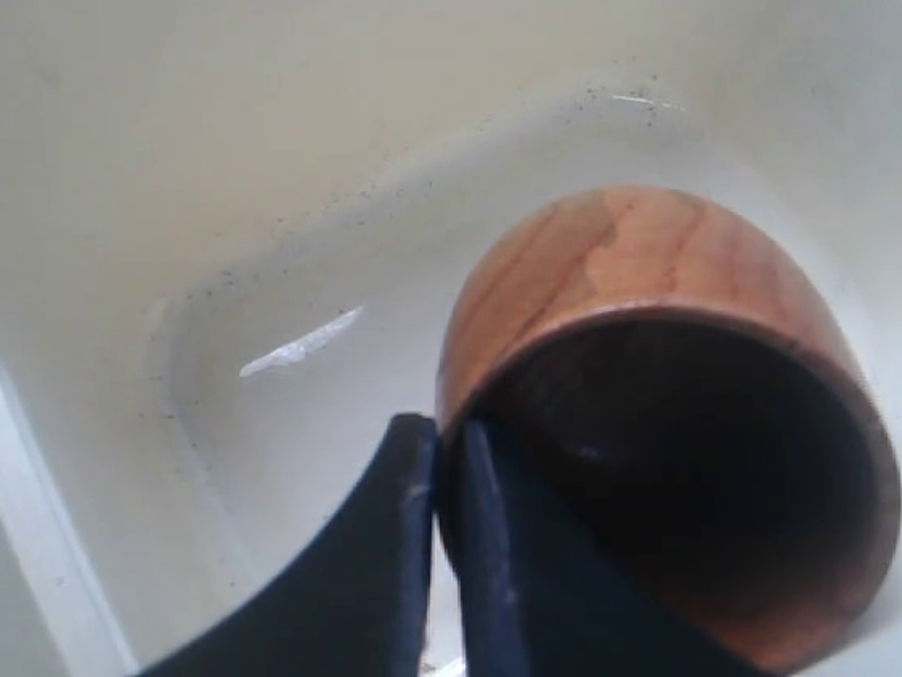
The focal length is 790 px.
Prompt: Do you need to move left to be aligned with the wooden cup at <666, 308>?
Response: no

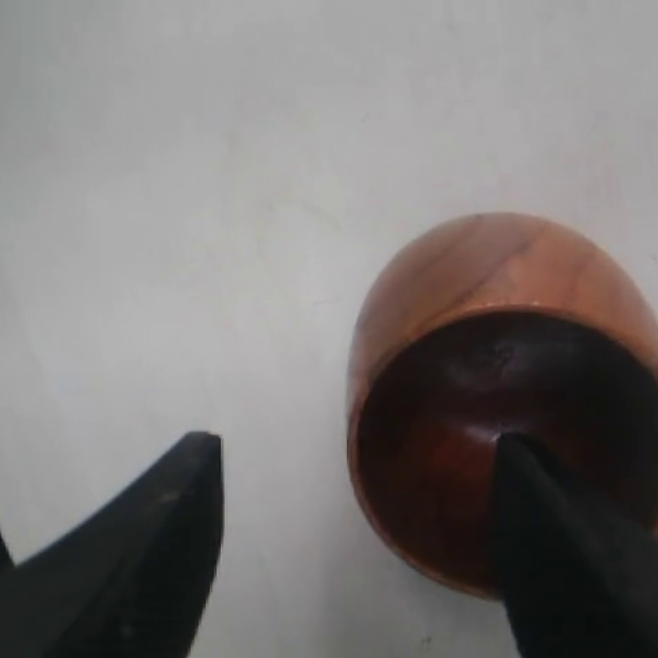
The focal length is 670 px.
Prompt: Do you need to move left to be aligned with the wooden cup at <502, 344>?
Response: no

